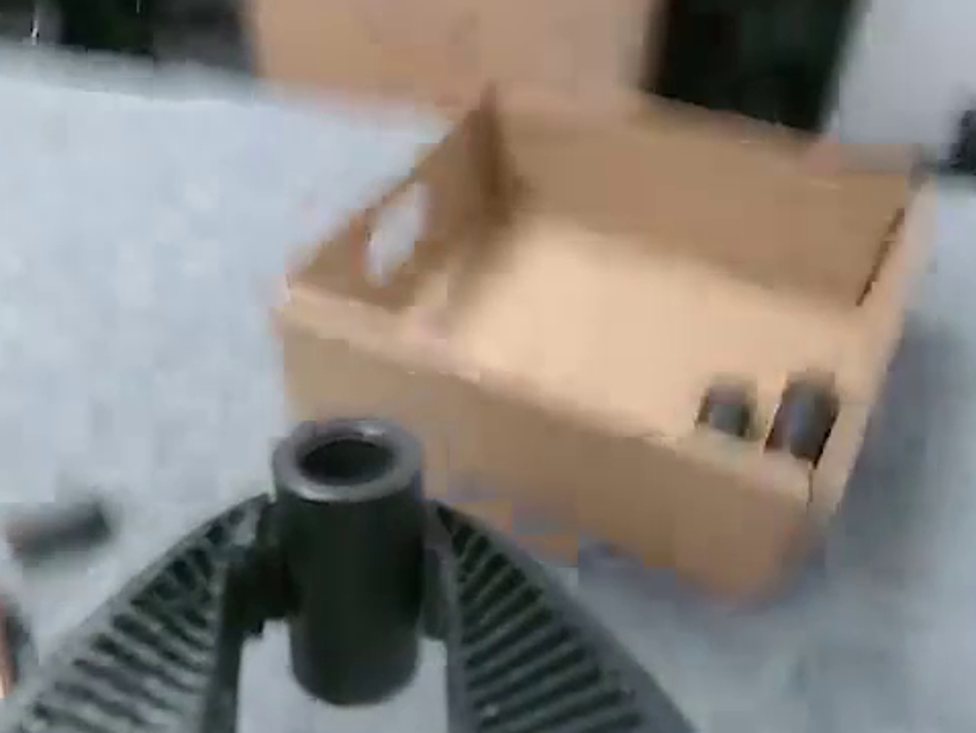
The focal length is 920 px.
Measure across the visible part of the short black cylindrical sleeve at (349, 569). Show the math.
Real span ≈ 4.1 cm
Edges: (349, 419), (349, 705)
Span in pixels = 705 - 419 = 286 px
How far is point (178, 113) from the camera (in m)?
0.517
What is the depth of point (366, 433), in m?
0.129
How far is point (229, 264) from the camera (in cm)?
42.0
